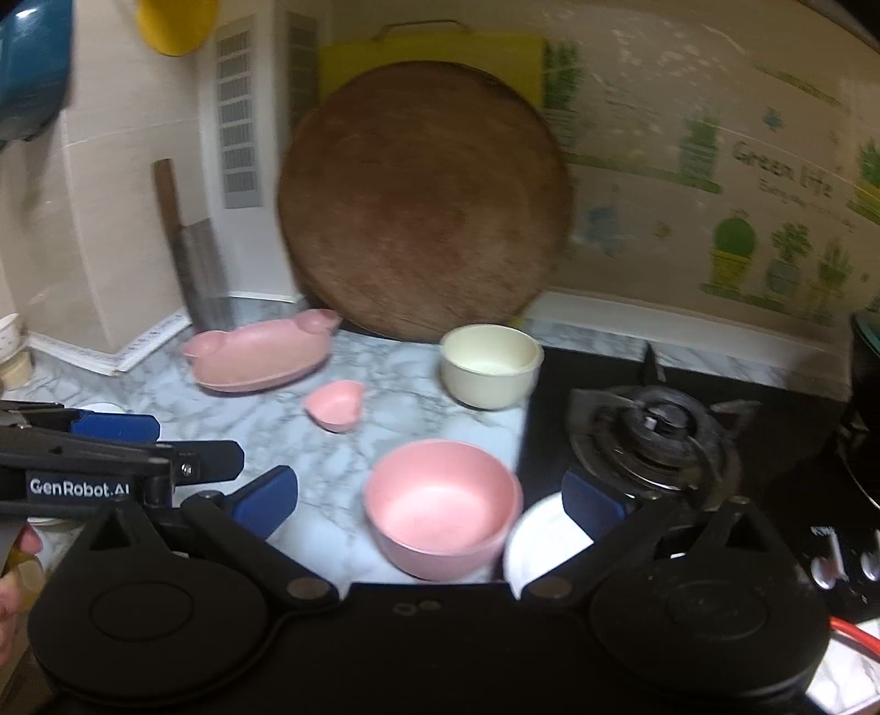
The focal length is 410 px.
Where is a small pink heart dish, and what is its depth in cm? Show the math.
Location: (336, 407)
Edges: (304, 402), (362, 408)
Apparent size = √((362 - 304)² + (408 - 402)²) = 58 px
True size ≈ 6.5 cm
Distance = focal length · true size / apparent size = 410 · 6.5 / 58 = 45.9 cm
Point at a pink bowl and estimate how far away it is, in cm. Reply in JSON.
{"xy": [440, 506], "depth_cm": 33.9}
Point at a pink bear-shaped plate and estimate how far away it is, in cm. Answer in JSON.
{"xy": [259, 355], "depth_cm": 54.4}
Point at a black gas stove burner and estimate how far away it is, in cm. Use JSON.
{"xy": [655, 440], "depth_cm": 34.0}
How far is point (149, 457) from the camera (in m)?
0.120
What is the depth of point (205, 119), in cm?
45.4
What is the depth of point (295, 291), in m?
0.584
